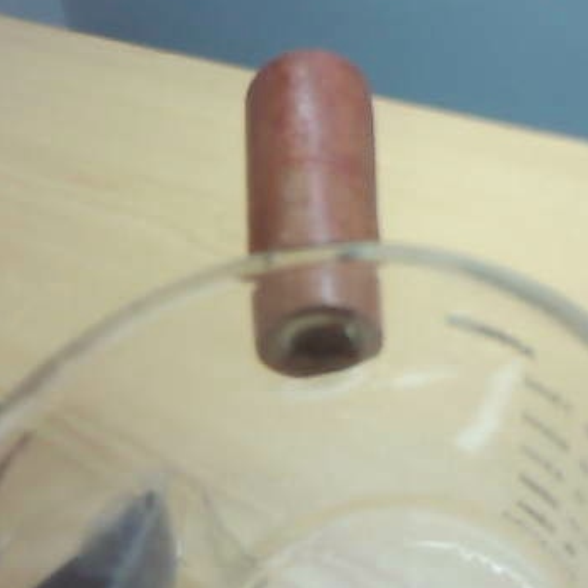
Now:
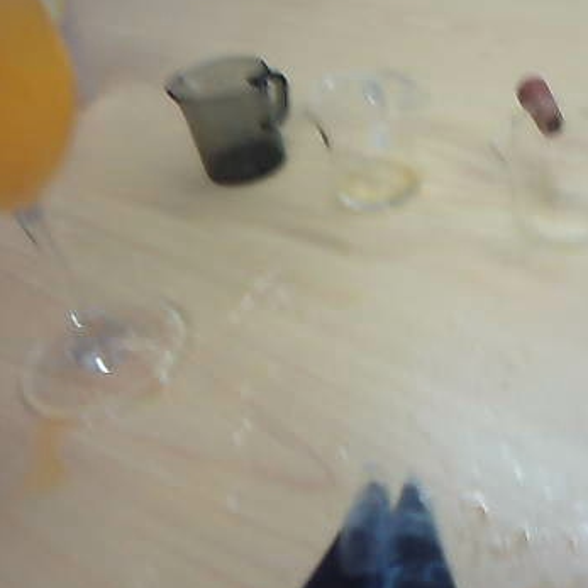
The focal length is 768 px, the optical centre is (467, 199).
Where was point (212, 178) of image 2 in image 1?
out of view
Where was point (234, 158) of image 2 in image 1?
out of view
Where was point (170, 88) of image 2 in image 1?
out of view
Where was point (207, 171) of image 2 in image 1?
out of view
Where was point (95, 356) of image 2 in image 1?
out of view
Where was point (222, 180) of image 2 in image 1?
out of view
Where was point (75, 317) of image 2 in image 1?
out of view
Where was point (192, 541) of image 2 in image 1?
out of view
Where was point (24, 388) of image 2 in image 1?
out of view
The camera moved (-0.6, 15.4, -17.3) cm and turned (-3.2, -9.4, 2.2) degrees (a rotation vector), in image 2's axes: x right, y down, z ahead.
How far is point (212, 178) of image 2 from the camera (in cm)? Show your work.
In image 1: out of view, so can't triangulate
Depth: about 47.6 cm
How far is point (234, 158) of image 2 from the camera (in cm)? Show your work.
In image 1: out of view, so can't triangulate
Depth: about 46.1 cm
